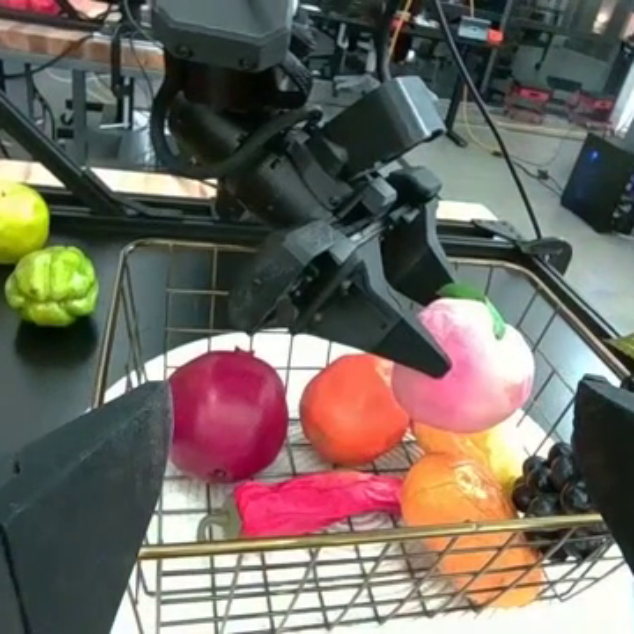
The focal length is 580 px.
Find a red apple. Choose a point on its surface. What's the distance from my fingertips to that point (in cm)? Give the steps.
Where the fingertips would meet: pixel (385, 410), depth ≈ 10.9 cm
Red apple: pixel (226, 411), depth ≈ 32.6 cm
Forward = object depth - fingertip depth = 32.6 - 10.9 = 21.7 cm
Right of the fingertips ≈ -6.9 cm
Down from the fingertips ≈ 3.8 cm
Distance = √(forward² + right² + down²) = √(21.7² + (-6.9)² + 3.8²) = 23.1 cm
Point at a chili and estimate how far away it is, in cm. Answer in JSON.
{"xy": [310, 502], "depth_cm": 33.2}
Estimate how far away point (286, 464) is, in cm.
38.4
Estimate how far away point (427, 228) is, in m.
0.34
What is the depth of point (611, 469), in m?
0.09
